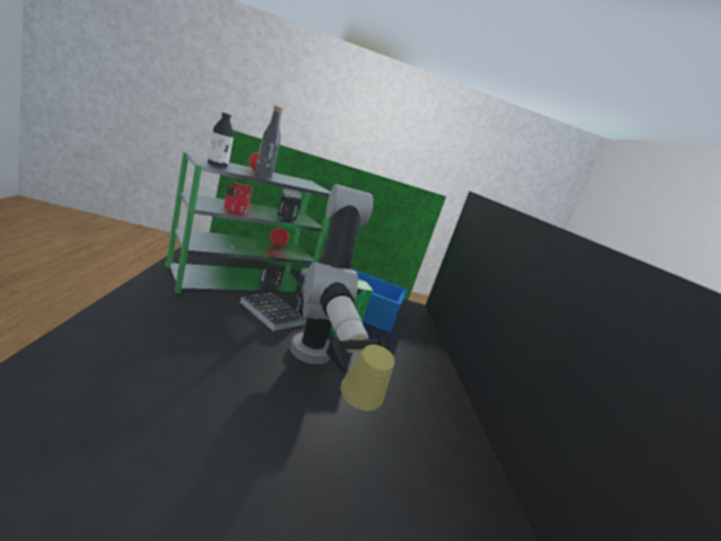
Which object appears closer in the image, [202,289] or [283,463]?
[283,463]

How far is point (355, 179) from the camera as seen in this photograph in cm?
198.5

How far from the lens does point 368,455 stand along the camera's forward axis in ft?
2.78

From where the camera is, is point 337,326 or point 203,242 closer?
point 337,326

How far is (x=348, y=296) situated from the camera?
854mm

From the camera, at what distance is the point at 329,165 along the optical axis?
1.96 m

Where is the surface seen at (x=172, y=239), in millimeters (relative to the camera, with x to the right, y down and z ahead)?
(-673, -111, 1385)

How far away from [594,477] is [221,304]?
1.09 metres

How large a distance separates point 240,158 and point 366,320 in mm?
1078

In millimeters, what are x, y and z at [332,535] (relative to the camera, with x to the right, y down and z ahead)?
(-47, 449, 653)

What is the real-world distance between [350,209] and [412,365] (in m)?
0.58

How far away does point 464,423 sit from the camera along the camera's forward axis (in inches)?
41.89

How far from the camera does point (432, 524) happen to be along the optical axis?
28.77 inches

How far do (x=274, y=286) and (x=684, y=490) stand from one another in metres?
1.27

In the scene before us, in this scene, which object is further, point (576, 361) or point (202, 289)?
point (202, 289)

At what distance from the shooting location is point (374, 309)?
4.781 feet

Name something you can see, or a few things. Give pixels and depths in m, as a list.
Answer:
- jar (290, 205): 1.390 m
- book (273, 311): 1.288 m
- box (238, 197): 1.305 m

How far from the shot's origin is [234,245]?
4.616 feet
